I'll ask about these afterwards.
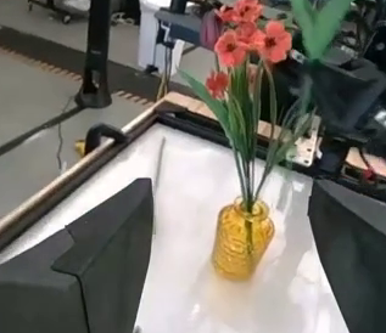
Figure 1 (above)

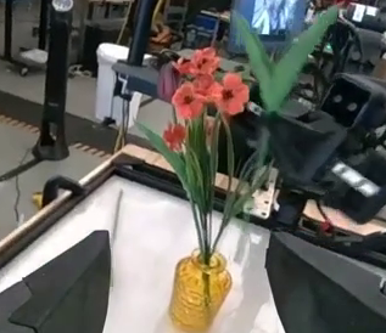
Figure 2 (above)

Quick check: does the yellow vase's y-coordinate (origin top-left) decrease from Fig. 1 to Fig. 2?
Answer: no
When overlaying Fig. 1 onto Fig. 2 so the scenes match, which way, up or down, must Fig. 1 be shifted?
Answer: down
